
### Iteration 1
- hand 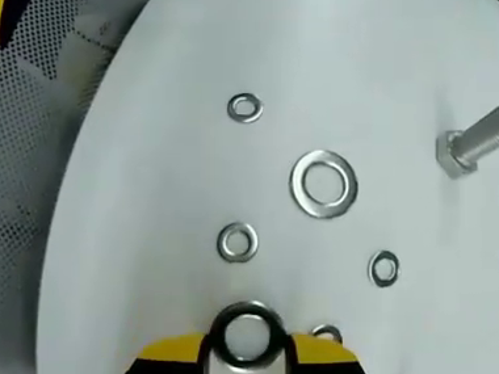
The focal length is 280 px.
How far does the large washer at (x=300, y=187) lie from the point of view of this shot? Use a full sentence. The large washer at (x=300, y=187) lies at roughly 5.6 inches from the camera.
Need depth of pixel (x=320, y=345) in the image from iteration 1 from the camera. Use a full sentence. The depth of pixel (x=320, y=345) in the image from iteration 1 is 3.4 inches.
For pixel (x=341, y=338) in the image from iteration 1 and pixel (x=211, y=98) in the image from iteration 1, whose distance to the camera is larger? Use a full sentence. For pixel (x=341, y=338) in the image from iteration 1 versus pixel (x=211, y=98) in the image from iteration 1, the deeper object is pixel (x=211, y=98) in the image from iteration 1.

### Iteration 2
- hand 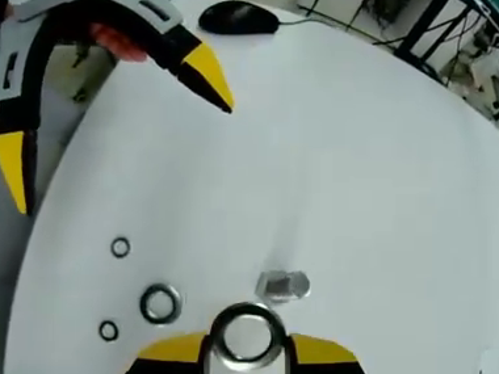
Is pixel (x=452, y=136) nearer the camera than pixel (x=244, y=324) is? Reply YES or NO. NO
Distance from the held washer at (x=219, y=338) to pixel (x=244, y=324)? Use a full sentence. In the real scene, pixel (x=244, y=324) and the held washer at (x=219, y=338) are separated by 4.3 inches, point to point.
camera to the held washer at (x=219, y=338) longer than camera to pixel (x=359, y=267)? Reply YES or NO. NO
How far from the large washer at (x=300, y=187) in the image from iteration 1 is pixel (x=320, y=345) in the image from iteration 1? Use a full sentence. The distance separating pixel (x=320, y=345) in the image from iteration 1 and the large washer at (x=300, y=187) in the image from iteration 1 is roughly 3.1 inches.

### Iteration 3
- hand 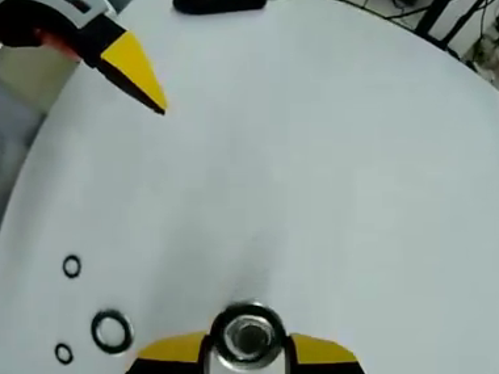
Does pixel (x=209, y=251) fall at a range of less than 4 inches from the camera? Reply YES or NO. NO

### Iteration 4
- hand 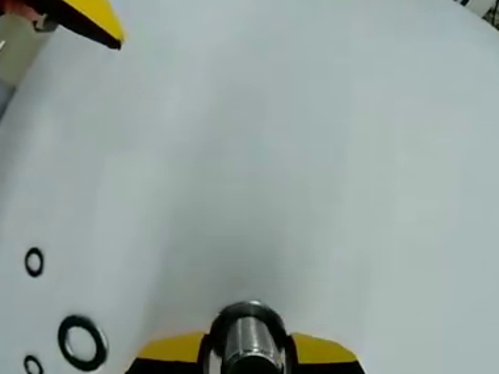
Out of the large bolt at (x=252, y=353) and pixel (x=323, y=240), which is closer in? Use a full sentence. Between the large bolt at (x=252, y=353) and pixel (x=323, y=240), the one that comes first in depth is the large bolt at (x=252, y=353).
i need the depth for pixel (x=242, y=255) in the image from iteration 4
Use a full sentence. The range from the camera to pixel (x=242, y=255) in the image from iteration 4 is 5.6 inches.
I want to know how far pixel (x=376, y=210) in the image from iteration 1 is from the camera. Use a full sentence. Pixel (x=376, y=210) in the image from iteration 1 sits 5.5 inches from the camera.
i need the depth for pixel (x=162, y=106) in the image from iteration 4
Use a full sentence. Measured from the camera, pixel (x=162, y=106) in the image from iteration 4 is 6.5 inches away.
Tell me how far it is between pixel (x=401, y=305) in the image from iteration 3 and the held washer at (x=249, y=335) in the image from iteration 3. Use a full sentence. Going straight from pixel (x=401, y=305) in the image from iteration 3 to the held washer at (x=249, y=335) in the image from iteration 3 covers 5.9 inches.
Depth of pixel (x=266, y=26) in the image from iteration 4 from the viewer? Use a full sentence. Pixel (x=266, y=26) in the image from iteration 4 appears at a camera distance of 7.4 inches.
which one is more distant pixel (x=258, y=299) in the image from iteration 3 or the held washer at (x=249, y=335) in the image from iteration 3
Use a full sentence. As for pixel (x=258, y=299) in the image from iteration 3 and the held washer at (x=249, y=335) in the image from iteration 3, the farther away is pixel (x=258, y=299) in the image from iteration 3.
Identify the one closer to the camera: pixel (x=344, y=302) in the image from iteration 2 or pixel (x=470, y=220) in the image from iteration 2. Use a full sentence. Comparing pixel (x=344, y=302) in the image from iteration 2 and pixel (x=470, y=220) in the image from iteration 2, the smaller distance from the camera belongs to pixel (x=344, y=302) in the image from iteration 2.
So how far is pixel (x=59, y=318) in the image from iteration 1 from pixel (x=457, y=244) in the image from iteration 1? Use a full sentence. The 3D distance between pixel (x=59, y=318) in the image from iteration 1 and pixel (x=457, y=244) in the image from iteration 1 comes to 9.6 inches.
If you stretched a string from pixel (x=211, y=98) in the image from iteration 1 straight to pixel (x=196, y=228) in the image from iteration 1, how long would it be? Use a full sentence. Pixel (x=211, y=98) in the image from iteration 1 and pixel (x=196, y=228) in the image from iteration 1 sit about 3.0 inches from each other.
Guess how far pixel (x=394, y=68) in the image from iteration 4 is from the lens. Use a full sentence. Relative to the camera, pixel (x=394, y=68) in the image from iteration 4 sits at a depth of 7.2 inches.
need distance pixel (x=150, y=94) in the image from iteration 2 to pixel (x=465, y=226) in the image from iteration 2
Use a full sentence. The actual distance between pixel (x=150, y=94) in the image from iteration 2 and pixel (x=465, y=226) in the image from iteration 2 is close to 17.5 inches.
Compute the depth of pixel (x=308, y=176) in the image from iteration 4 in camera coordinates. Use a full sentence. Pixel (x=308, y=176) in the image from iteration 4 is at a depth of 6.1 inches.
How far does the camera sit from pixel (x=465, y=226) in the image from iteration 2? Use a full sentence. The picture puts pixel (x=465, y=226) in the image from iteration 2 at a depth of 12.1 inches.
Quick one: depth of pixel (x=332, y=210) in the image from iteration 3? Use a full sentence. The picture puts pixel (x=332, y=210) in the image from iteration 3 at a depth of 8.5 inches.
